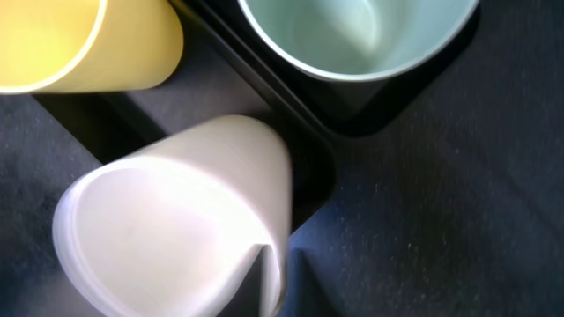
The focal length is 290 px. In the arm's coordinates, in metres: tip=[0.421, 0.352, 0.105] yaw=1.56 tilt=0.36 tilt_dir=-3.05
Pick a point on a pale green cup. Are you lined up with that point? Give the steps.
Pale green cup: at (352, 35)
Where the gripper would land: (288, 199)
Offset right in the image: about 0.035 m
Offset up in the image: about 0.095 m
Image right, in the arm's axes = (cos(yaw), sin(yaw)) = (cos(1.56), sin(1.56)) = (0.011, 1.000)
Image up, in the arm's axes = (-sin(yaw), cos(yaw)) = (-1.000, 0.011)
Move = offset right * image right + offset up * image up = 0.035 * (0.011, 1.000) + 0.095 * (-1.000, 0.011) = (-0.095, 0.036) m
Target = tip + move = (0.421, 0.352) + (-0.095, 0.036) = (0.326, 0.388) m
Length of the move = sqrt((-0.095)^2 + 0.036^2) = 0.102 m
Lined up (within 0.02 m)? 0.102 >= 0.02, so no
